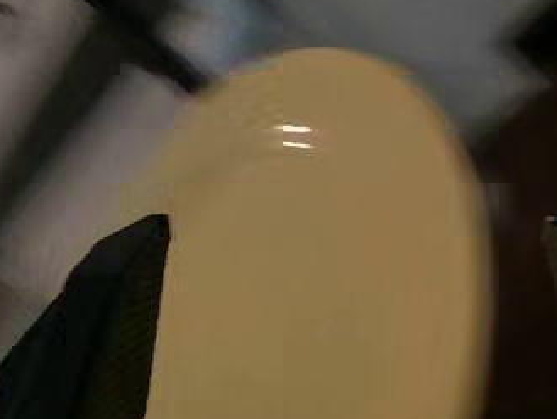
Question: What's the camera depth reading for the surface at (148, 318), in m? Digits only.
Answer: 0.096

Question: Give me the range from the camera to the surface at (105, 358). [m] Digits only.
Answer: 0.079

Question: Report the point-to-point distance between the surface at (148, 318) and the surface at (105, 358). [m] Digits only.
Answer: 0.017

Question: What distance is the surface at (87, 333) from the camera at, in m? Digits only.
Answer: 0.078

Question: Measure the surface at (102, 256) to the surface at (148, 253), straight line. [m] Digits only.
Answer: 0.007

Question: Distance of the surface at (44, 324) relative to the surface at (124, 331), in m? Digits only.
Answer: 0.009

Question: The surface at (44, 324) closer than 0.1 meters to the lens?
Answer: yes

